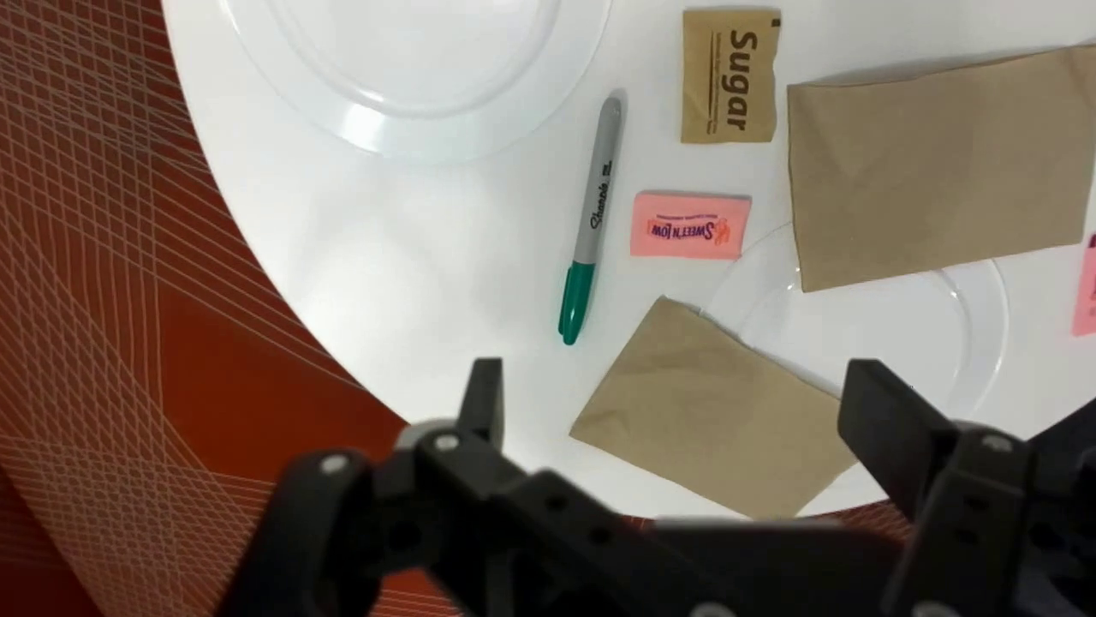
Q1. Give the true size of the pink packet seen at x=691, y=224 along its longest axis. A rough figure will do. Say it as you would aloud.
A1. Sixty-three millimetres.

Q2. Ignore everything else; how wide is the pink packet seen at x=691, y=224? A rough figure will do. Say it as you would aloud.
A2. Thirty-six millimetres.

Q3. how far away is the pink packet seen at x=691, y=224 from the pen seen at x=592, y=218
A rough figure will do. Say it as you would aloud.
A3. Fifty-five millimetres.

